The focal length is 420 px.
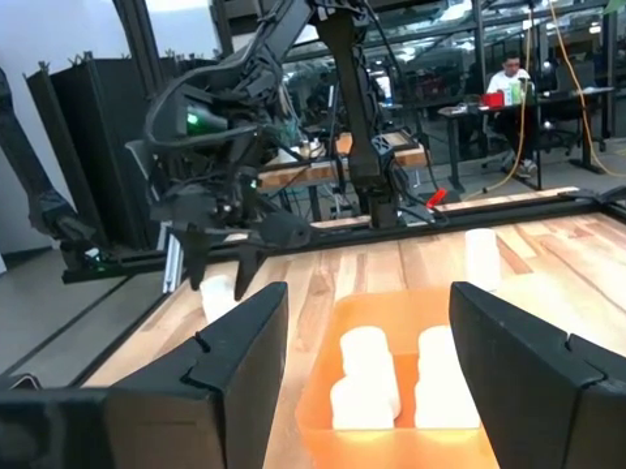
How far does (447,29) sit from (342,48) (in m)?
3.697

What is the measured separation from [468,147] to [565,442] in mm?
4281

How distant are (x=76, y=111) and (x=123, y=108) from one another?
15.22 inches

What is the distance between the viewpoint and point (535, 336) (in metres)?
0.071

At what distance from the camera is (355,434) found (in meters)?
0.246

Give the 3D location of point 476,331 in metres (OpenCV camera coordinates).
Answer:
(0.034, 0.020, 0.087)

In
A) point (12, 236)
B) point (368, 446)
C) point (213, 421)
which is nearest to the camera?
point (213, 421)

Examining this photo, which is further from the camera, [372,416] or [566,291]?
[566,291]

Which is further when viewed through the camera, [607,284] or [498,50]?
[498,50]

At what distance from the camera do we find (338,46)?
2.115ft

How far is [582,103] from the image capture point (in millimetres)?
3642

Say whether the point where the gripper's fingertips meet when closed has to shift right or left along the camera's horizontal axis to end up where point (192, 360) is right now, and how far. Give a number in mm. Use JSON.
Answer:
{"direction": "left", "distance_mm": 36}

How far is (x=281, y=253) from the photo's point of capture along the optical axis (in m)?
0.799

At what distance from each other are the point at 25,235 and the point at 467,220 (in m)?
4.553

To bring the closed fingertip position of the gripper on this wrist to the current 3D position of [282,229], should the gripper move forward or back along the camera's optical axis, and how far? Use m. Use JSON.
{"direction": "forward", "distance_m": 0.362}

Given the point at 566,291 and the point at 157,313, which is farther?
the point at 157,313

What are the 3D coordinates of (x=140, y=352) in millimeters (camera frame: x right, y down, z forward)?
(-210, 144, 530)

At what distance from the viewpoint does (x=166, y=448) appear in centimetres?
5.0

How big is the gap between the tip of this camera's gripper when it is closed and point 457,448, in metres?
0.177

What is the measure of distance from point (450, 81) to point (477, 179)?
3.128ft

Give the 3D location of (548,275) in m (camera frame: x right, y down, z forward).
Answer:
(0.297, 0.052, 0.516)

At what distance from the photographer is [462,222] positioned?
0.739 metres

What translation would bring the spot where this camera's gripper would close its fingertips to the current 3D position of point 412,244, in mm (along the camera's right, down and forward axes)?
(154, -2, 608)

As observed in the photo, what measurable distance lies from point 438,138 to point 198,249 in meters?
3.872

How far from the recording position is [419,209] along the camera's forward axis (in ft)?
2.532

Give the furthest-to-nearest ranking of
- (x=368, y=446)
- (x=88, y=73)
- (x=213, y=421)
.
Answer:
(x=88, y=73) → (x=368, y=446) → (x=213, y=421)

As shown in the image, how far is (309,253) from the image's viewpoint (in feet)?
2.533
